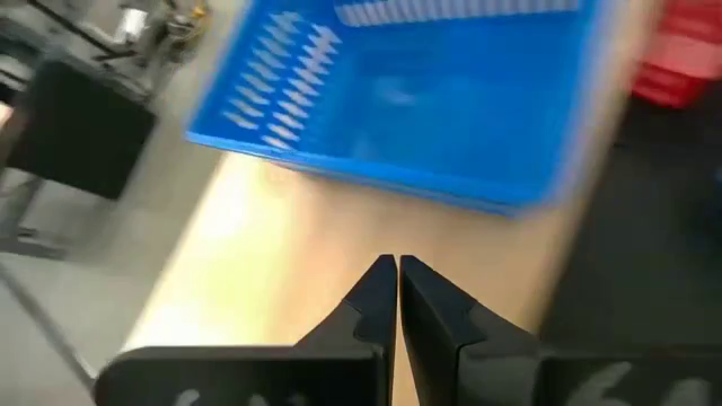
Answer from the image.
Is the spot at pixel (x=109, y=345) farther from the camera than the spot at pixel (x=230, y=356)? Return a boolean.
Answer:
true
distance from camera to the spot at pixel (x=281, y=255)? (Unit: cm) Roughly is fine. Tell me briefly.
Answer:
The depth of the spot at pixel (x=281, y=255) is 20 centimetres.
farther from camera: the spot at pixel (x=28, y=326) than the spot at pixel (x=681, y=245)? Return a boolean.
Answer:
true
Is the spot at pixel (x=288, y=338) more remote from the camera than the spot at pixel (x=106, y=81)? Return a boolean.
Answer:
false
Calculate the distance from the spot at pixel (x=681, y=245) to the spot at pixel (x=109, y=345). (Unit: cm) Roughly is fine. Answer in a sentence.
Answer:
The vector from the spot at pixel (x=681, y=245) to the spot at pixel (x=109, y=345) has a length of 235 centimetres.
